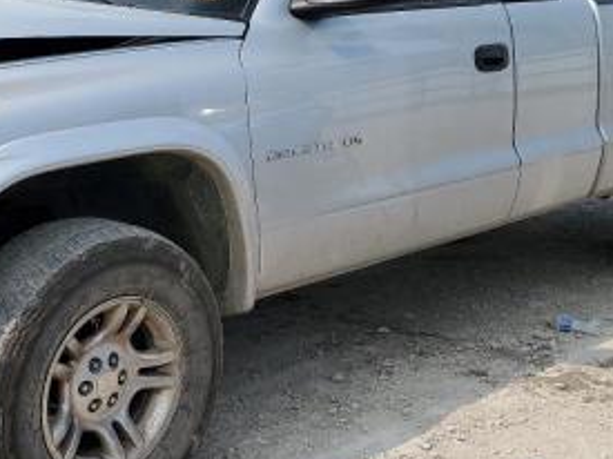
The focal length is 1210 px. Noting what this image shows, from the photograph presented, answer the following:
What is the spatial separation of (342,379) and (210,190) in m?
1.21

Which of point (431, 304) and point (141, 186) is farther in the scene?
point (431, 304)

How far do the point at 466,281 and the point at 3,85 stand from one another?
3.31 metres

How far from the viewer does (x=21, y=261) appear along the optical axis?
309 cm

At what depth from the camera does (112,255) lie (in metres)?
3.16

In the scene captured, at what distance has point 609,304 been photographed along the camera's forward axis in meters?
5.63

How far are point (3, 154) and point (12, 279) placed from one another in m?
0.33

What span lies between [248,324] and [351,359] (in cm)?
56

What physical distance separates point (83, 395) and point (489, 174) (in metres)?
1.90

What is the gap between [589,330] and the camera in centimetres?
523

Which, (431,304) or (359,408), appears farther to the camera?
(431,304)

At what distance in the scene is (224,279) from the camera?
375 centimetres

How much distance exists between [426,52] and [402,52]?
13cm

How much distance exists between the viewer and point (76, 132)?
3106 millimetres

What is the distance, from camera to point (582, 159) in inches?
198

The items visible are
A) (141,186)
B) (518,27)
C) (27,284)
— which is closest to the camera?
(27,284)

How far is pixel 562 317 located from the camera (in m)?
5.31

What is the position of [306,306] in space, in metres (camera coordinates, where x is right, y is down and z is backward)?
(0.00, 0.34, -5.40)

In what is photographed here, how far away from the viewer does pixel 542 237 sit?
6829mm

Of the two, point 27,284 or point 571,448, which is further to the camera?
point 571,448

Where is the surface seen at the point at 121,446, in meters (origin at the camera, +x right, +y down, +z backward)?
(-0.51, 0.60, -3.37)

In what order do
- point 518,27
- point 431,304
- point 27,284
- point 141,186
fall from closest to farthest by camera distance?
point 27,284, point 141,186, point 518,27, point 431,304

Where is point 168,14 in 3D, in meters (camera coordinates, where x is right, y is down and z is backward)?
(-0.41, -0.64, -3.57)
